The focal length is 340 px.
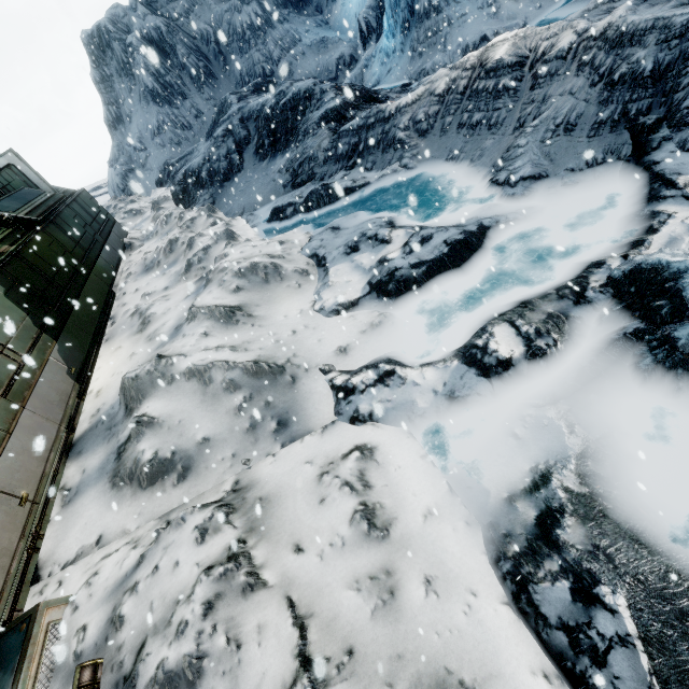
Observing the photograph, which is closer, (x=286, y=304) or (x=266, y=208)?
(x=286, y=304)

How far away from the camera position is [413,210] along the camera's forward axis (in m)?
9.23

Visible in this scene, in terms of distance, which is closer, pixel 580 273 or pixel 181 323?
pixel 580 273

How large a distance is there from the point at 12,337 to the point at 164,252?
655 centimetres

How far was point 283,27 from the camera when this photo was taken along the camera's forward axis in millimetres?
27109

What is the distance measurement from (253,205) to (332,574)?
48.7ft

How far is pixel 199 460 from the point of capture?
5.58 metres

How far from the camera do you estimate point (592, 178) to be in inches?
265

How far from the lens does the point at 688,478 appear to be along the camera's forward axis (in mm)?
3523

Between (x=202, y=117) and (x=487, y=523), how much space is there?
1356 inches

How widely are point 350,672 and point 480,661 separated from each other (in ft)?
3.70

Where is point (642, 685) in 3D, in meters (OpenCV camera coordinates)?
(2.09, 2.39, 2.42)

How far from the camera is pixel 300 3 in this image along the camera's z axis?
3256 centimetres

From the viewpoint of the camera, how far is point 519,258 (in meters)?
6.49

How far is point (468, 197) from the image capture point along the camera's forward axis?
27.9ft

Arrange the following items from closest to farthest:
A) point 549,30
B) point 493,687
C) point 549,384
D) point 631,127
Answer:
point 493,687 < point 549,384 < point 631,127 < point 549,30

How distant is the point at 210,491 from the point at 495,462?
13.5 feet

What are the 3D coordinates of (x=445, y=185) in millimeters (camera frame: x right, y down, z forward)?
(2742, -4325, 9383)

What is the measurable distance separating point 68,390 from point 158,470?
163 inches

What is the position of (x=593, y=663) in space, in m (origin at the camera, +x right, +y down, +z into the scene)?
(1.90, 2.43, 2.63)

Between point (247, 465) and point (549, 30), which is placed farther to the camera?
point (549, 30)

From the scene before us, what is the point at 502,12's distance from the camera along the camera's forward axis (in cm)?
1547

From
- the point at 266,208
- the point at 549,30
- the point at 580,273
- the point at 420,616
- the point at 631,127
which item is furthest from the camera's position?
the point at 266,208
